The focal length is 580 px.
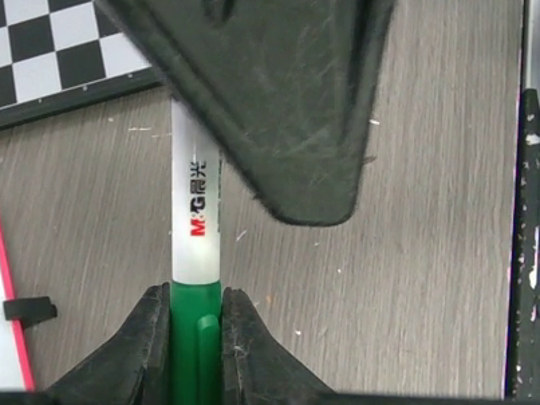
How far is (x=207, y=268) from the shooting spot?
0.117 metres

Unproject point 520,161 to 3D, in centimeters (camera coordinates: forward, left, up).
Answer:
(41.8, -16.9, 2.7)

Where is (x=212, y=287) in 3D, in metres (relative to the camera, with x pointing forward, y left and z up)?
(0.118, 0.012, -0.017)

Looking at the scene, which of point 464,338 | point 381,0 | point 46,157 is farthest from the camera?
point 46,157

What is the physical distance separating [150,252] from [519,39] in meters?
0.306

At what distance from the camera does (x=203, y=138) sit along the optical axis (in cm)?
11.5

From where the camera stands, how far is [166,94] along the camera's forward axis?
442 millimetres

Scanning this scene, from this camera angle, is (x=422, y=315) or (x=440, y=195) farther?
(x=440, y=195)

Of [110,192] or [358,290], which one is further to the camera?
[110,192]

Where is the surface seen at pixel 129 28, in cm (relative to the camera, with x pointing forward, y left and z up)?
(7.8, 1.9, 2.3)

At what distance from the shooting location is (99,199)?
417mm

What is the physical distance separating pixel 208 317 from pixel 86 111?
0.363m

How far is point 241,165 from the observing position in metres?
0.084

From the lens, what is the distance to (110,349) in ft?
0.324

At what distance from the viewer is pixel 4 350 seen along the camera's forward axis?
0.350 metres

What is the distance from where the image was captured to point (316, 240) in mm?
401

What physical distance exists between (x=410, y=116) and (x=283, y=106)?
14.21 inches

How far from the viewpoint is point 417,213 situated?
1.328 ft

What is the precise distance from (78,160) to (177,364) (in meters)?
0.344

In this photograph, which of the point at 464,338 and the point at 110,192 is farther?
the point at 110,192

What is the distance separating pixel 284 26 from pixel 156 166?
1.160ft

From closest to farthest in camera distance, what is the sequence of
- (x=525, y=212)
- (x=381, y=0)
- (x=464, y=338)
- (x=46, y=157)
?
(x=381, y=0), (x=464, y=338), (x=525, y=212), (x=46, y=157)

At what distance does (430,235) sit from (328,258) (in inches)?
2.71
